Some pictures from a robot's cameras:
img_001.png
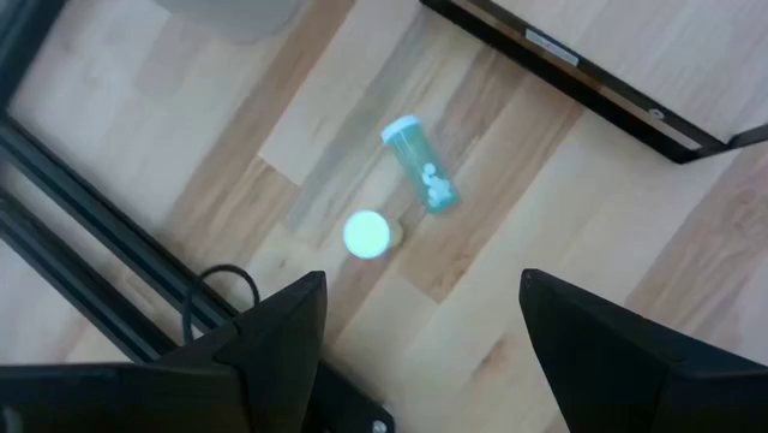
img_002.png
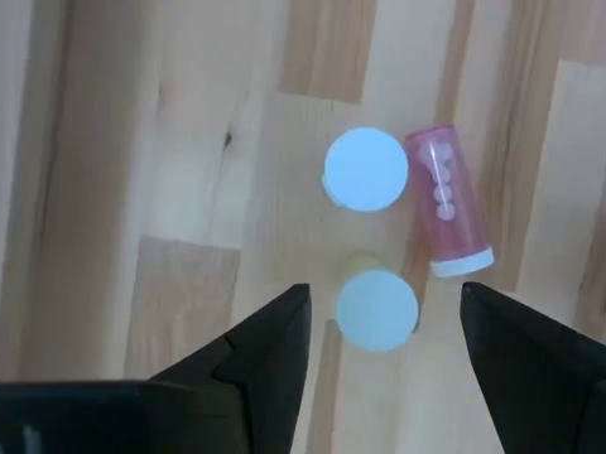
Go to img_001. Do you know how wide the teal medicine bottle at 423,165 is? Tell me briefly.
The teal medicine bottle at 423,165: about 2.4 centimeters.
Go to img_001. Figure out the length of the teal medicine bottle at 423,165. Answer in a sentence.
It's 6.6 centimeters long.
